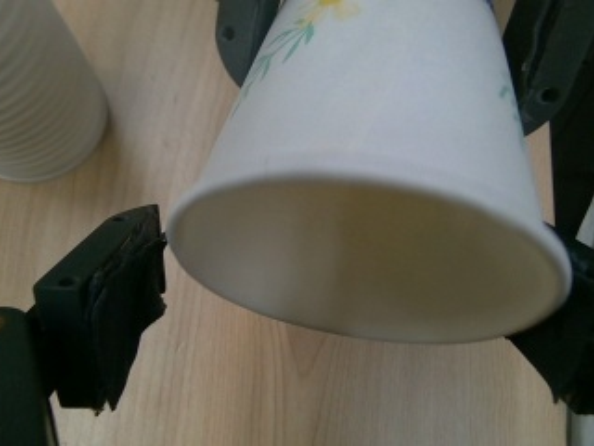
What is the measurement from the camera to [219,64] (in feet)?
0.712

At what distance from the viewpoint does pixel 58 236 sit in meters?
0.185

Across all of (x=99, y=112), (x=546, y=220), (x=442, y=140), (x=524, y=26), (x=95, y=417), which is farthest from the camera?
(x=546, y=220)

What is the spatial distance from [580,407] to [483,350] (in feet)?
0.447

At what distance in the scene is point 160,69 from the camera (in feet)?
0.695

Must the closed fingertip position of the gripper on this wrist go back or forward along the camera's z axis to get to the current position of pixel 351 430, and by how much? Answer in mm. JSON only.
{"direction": "forward", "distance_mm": 68}

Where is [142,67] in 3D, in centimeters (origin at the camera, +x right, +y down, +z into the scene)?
(-8.3, -8.3, 21.1)

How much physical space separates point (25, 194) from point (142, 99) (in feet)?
0.243

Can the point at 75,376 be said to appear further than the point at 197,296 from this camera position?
No

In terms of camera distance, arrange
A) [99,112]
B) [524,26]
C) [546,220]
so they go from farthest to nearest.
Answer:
[546,220] → [99,112] → [524,26]

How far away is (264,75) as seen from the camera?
0.221 ft

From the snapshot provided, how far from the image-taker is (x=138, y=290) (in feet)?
0.272

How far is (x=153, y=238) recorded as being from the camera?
8.9cm

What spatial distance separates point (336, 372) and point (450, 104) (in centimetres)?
15.3

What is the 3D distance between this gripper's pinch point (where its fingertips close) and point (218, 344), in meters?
0.093

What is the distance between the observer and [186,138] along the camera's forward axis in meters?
0.205

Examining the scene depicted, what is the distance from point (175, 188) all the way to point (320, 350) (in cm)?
10.5

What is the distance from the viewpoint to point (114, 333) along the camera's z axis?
0.073m

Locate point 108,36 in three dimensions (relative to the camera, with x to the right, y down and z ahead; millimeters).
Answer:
(-102, -101, 213)

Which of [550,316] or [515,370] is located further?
[515,370]

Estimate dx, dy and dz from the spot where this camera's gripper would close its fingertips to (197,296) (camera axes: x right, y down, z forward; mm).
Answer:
(-50, 27, 73)

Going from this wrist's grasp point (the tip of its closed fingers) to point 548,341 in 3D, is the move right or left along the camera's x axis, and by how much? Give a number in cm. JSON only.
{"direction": "right", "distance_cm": 4.3}

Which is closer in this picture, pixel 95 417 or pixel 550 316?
pixel 550 316

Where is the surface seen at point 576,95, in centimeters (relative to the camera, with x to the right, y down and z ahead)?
(17.2, -7.9, 25.6)

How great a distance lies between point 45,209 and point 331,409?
6.46 inches

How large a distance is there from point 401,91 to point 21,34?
13.4cm

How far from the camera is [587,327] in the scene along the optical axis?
0.221ft
